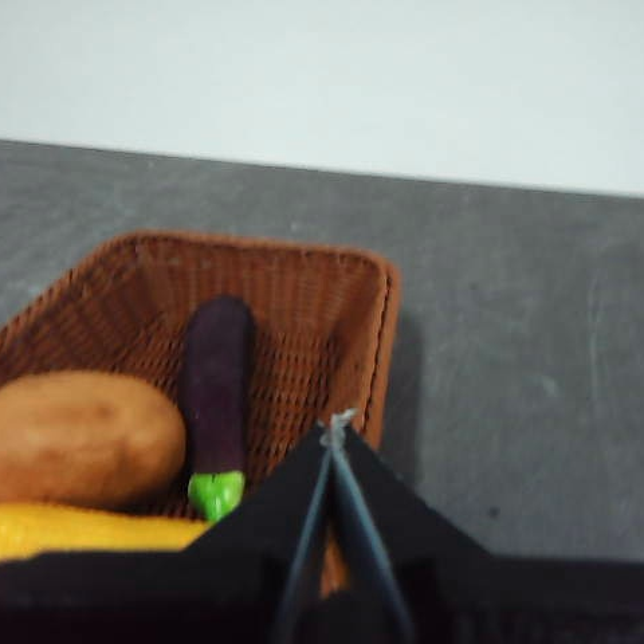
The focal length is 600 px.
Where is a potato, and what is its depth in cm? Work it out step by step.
Location: (91, 439)
Endpoints: (63, 502), (68, 372)
Size in pixels = √((68 - 63)² + (502 - 372)²) = 130 px
Actual size ≈ 5.4 cm
Distance = focal length · actual size / size in pixels = 600 · 5.4 / 130 = 24.9 cm
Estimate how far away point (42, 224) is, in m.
0.562
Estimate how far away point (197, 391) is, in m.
0.298
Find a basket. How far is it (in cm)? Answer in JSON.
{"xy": [324, 302], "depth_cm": 40.0}
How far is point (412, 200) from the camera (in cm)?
66.5
